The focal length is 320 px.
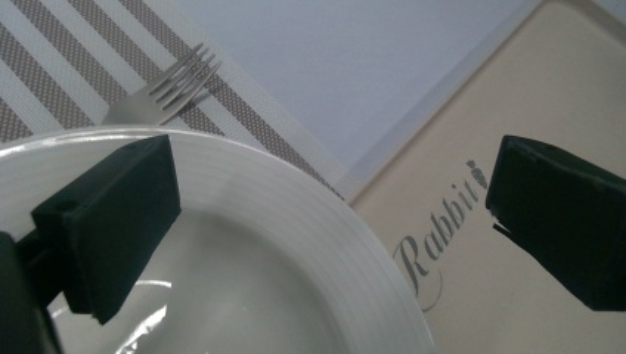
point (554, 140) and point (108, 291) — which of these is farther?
point (554, 140)

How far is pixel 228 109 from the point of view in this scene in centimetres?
17.9

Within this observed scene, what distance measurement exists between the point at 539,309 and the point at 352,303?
120 millimetres

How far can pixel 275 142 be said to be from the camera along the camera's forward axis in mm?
178

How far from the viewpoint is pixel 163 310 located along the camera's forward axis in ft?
0.422

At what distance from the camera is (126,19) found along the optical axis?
18.8cm

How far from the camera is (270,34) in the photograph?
21.0 cm

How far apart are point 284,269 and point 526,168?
0.092 m

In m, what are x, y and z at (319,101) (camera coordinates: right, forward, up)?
(0.004, 0.197, 0.047)

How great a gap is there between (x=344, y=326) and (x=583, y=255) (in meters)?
0.083

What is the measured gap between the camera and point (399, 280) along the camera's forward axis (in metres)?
0.127

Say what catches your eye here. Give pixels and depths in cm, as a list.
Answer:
- fork (166, 89): 17.5 cm

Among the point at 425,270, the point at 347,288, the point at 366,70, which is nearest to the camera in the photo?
the point at 347,288

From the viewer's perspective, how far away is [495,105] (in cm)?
22.5

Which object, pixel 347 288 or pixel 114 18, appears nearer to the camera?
pixel 347 288

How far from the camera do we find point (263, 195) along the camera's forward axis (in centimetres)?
13.1

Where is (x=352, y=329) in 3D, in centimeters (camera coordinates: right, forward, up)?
(1.5, 12.2, -5.8)
